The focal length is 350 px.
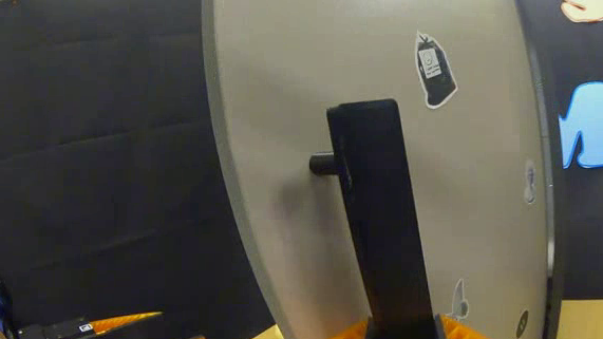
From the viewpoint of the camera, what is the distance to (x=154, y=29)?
2.413ft

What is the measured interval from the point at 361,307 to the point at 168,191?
28.79 inches

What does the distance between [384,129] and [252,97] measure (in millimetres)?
50

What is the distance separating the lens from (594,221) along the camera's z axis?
0.648 metres

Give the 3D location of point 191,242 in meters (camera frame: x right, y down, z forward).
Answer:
(-0.283, 0.198, 0.792)

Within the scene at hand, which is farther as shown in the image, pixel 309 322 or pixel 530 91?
pixel 530 91

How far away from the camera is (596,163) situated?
0.655 meters

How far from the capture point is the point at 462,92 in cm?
22.1

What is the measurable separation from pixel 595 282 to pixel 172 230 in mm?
1149

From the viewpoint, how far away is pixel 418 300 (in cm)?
12.5

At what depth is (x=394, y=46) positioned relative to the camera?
174mm

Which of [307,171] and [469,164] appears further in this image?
[469,164]

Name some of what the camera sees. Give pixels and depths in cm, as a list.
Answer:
- door (359, 44): 15.7 cm

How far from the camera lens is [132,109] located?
2.384 feet

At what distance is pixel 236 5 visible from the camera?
4.54 inches

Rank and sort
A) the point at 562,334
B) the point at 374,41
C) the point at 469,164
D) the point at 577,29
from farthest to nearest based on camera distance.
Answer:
the point at 577,29
the point at 562,334
the point at 469,164
the point at 374,41

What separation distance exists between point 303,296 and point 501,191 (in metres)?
0.225

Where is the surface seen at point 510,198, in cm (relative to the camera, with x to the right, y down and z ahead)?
(19.9, 3.3, 27.9)
